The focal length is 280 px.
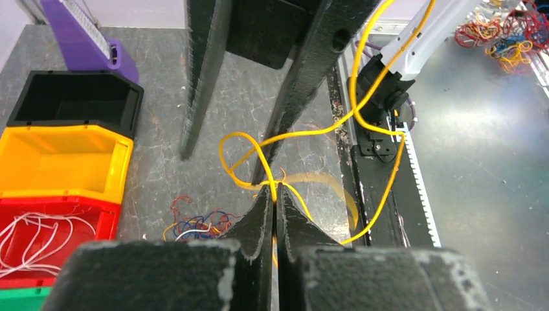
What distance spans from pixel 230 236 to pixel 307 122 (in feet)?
1.710

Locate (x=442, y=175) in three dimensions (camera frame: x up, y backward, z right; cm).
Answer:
(-3.9, -55.7, 32.9)

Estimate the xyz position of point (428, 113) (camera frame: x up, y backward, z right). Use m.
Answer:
(0.096, -0.623, 0.336)

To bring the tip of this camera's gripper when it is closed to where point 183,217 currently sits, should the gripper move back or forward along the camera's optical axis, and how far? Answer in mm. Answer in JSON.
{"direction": "forward", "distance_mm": 333}

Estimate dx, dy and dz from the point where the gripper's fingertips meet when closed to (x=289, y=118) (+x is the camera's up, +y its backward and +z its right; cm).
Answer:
(3.7, 1.6, 0.7)

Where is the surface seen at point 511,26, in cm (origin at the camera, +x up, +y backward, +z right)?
(32.7, -69.8, 58.9)

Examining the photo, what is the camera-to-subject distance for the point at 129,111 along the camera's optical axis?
1.724 feet

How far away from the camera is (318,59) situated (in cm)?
12.4

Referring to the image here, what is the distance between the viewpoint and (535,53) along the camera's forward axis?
722 mm

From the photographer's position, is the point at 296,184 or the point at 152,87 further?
the point at 152,87

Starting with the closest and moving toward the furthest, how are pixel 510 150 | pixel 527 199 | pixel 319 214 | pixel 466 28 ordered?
pixel 319 214, pixel 527 199, pixel 510 150, pixel 466 28

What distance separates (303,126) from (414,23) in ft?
0.869

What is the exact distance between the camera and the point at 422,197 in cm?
52.9

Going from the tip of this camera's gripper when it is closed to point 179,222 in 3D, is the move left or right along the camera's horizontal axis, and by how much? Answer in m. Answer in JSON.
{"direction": "left", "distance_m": 0.168}

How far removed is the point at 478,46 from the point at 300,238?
882 mm

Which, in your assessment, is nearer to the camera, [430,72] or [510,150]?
[510,150]

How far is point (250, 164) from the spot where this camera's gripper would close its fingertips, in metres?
0.391

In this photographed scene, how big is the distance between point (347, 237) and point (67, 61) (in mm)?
594

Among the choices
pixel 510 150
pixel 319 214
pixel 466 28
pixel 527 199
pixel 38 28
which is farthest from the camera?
pixel 466 28

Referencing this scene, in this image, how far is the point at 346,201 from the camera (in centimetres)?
53.1

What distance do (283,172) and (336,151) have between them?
11.9 cm

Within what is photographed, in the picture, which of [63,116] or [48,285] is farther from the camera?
[63,116]

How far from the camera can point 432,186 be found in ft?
1.782

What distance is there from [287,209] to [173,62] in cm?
62.6

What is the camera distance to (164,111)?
0.575 meters

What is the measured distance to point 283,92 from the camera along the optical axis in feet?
0.434

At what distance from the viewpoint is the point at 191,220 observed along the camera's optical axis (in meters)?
0.480
